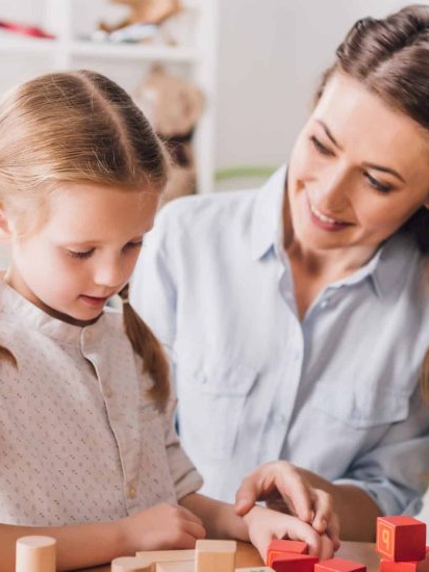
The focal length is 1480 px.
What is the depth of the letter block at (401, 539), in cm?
142.2
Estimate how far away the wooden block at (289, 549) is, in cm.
143.4
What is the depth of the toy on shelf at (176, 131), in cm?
295.3
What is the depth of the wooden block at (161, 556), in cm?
140.9
